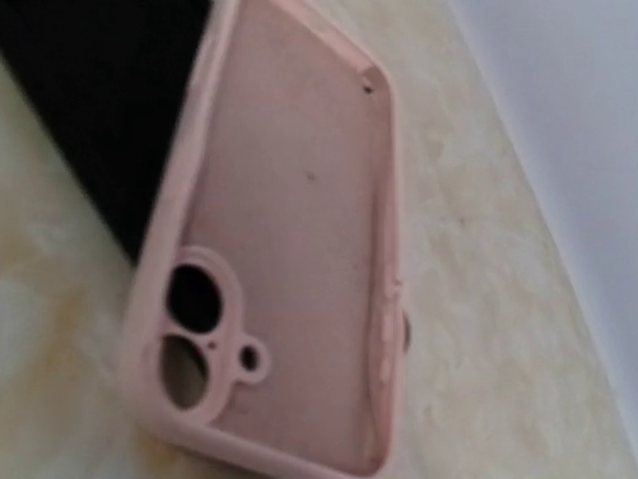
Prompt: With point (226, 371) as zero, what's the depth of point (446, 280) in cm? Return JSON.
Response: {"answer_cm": 11.3}

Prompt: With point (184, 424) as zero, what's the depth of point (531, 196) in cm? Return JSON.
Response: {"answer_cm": 22.9}

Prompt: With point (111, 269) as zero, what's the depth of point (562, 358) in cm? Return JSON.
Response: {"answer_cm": 15.7}

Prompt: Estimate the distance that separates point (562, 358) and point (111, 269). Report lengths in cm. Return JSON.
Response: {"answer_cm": 23.7}

